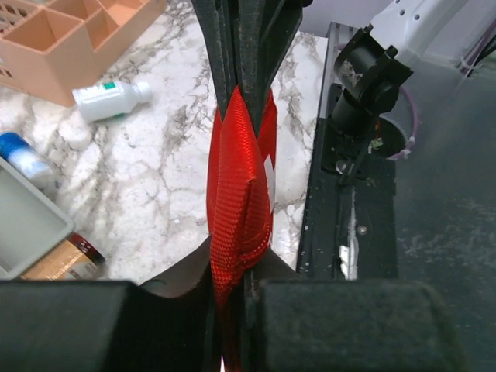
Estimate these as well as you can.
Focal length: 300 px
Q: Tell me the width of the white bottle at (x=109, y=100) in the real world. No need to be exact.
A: 4 centimetres
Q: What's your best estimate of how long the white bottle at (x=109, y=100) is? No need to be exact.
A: 10 centimetres
